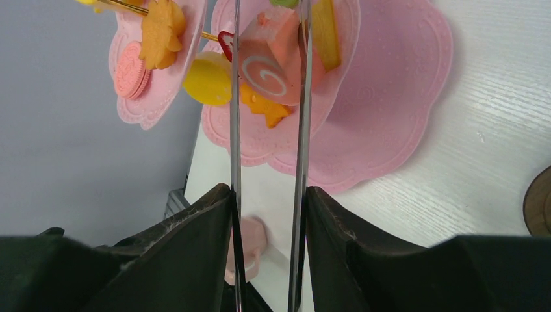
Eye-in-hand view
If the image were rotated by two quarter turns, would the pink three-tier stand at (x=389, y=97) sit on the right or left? Left
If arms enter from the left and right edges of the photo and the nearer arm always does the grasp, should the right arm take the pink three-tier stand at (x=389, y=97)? Yes
